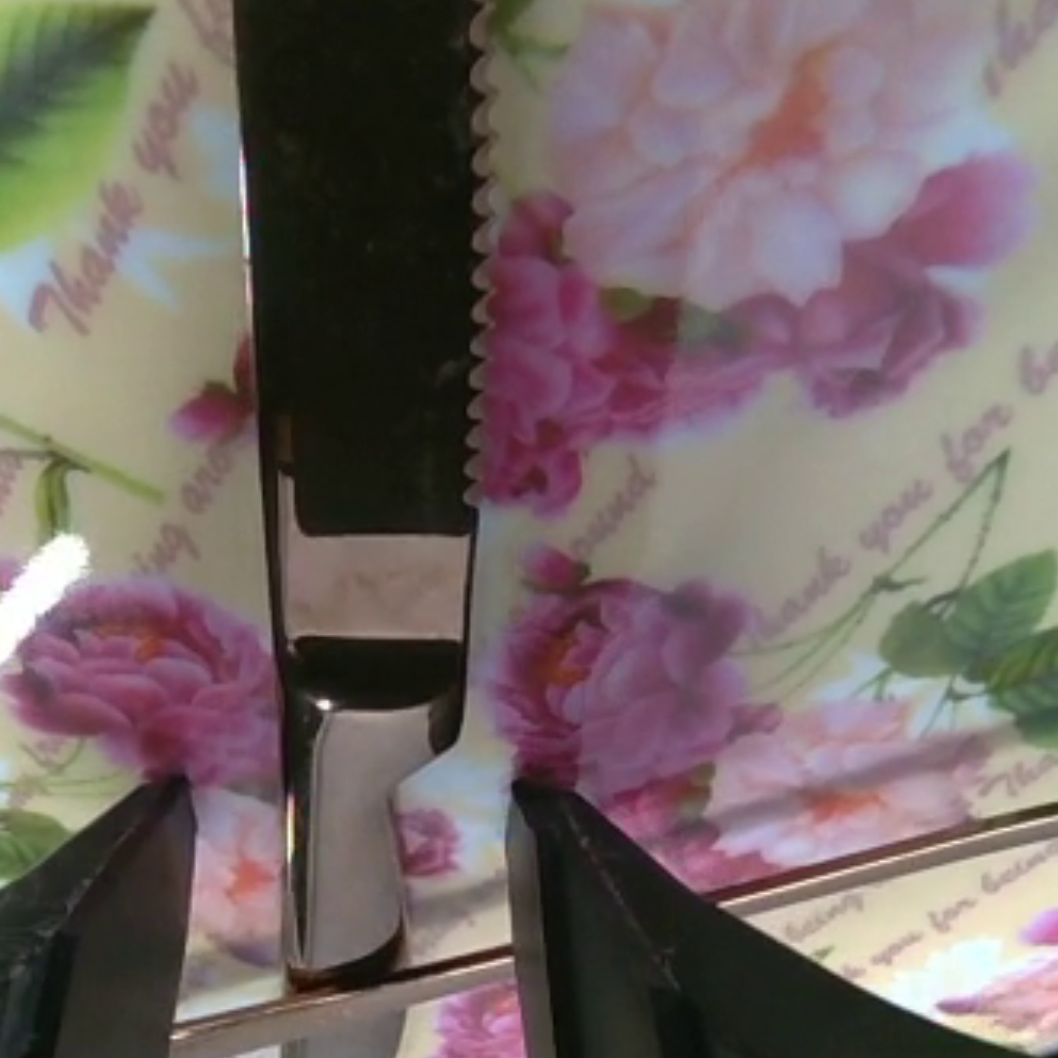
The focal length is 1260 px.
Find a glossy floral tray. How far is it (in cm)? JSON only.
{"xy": [938, 468], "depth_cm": 11.7}
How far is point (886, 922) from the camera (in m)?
0.17
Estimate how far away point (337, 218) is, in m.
0.09
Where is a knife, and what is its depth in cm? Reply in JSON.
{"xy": [356, 14], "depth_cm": 8.2}
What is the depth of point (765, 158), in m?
0.10
